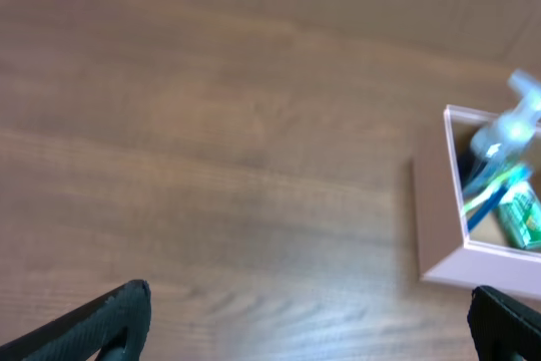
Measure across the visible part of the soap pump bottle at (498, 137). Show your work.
Physical size ≈ 5.0 cm
Opposite edges: (484, 127), (521, 153)
Size in pixels = sqrt((521 - 484)^2 + (153 - 127)^2) = 45 px
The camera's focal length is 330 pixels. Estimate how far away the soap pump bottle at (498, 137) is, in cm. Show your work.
Depth = focal length * physical size / size in pixels = 330 * 5.0 / 45 = 36.7 cm
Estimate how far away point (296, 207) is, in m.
0.412
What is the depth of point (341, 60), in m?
0.597
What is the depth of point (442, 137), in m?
0.383
